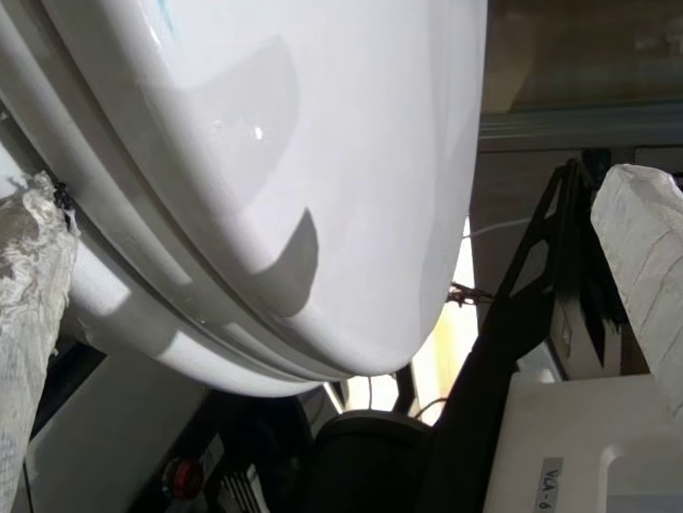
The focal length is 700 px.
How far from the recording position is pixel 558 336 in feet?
1.57

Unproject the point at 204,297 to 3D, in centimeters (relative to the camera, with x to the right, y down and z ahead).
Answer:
(-3.3, 1.0, 16.4)

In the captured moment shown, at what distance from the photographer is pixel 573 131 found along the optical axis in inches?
47.54

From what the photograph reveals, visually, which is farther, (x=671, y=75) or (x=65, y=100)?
(x=671, y=75)

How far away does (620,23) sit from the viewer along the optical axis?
160.0 centimetres

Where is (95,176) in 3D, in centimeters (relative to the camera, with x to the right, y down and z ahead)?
(-4.8, -1.5, 13.1)

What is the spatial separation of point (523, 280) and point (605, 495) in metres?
0.23

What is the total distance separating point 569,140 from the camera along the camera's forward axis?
4.006 feet

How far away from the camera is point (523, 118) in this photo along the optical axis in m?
1.24

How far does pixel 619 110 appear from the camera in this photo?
47.10 inches

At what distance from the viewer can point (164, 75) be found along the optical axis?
0.12 meters

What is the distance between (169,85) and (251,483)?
0.60 m

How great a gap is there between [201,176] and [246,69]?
2.6cm

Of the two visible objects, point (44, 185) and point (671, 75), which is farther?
point (671, 75)

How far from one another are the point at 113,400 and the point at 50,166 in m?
0.30

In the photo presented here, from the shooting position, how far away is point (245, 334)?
7.07 inches

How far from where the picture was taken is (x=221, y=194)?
0.461 ft

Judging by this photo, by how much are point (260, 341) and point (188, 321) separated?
0.02 metres

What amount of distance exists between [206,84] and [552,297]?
40.9cm

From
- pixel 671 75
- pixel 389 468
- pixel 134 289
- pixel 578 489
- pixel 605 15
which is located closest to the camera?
pixel 134 289

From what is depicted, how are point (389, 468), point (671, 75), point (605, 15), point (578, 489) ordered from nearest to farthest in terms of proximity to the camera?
point (578, 489), point (389, 468), point (671, 75), point (605, 15)

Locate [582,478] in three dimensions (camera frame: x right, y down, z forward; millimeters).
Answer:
(118, 109, 359)

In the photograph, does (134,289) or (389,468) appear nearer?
(134,289)
